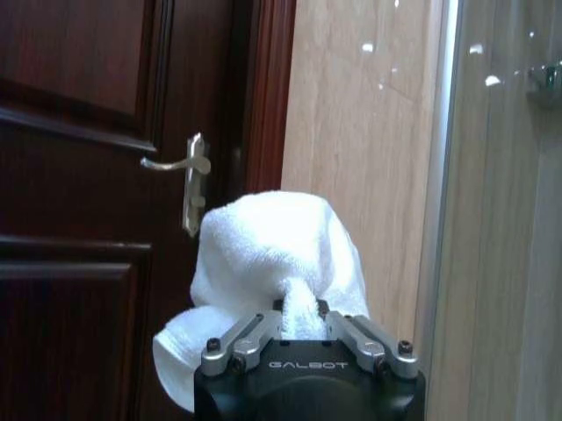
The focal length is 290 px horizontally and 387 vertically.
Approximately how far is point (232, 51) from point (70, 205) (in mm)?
347

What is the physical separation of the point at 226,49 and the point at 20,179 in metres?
0.372

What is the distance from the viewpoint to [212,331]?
206 mm

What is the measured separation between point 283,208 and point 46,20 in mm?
468

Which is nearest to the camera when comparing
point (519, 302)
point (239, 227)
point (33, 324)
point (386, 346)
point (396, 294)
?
point (386, 346)

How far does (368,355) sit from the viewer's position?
0.438 feet

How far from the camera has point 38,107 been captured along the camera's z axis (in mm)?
435

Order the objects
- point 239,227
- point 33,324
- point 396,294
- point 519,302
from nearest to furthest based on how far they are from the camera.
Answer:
point 239,227 < point 33,324 < point 396,294 < point 519,302

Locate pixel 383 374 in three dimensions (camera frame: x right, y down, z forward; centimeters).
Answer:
(4.6, 5.5, 13.0)

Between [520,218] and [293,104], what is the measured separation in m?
1.169

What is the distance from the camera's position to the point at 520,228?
118.7 cm

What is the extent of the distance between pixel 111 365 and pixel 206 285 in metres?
0.405

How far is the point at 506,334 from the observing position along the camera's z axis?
1.160m

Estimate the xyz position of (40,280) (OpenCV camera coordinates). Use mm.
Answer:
(-379, 77, 449)

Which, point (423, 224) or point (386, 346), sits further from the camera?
point (423, 224)

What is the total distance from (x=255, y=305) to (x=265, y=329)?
0.047m

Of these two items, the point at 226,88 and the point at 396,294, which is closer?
the point at 226,88

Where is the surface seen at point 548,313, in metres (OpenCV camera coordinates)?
(1.118, 0.314, 1.201)

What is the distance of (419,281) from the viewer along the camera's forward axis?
0.798 metres

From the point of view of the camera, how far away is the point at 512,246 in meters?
1.154

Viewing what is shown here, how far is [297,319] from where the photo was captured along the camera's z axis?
0.591ft

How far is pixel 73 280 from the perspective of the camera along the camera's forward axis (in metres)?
0.470
